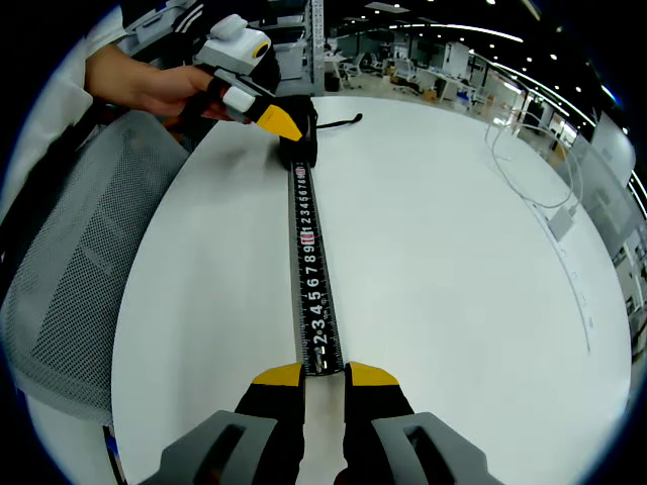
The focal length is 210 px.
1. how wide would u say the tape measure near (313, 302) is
~23 mm
